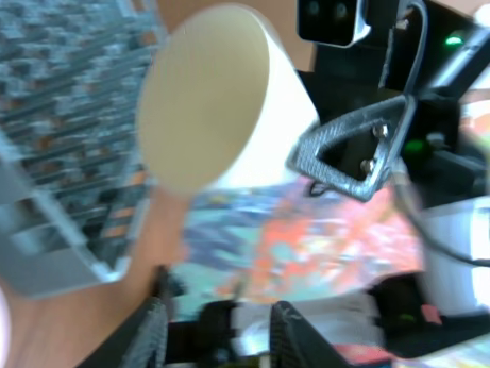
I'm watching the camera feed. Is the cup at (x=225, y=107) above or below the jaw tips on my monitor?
above
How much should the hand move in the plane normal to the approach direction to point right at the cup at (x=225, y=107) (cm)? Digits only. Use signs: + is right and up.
(0.4, 4.1)
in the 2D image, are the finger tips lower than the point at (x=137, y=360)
no
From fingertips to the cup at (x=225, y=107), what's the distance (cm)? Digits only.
8.3
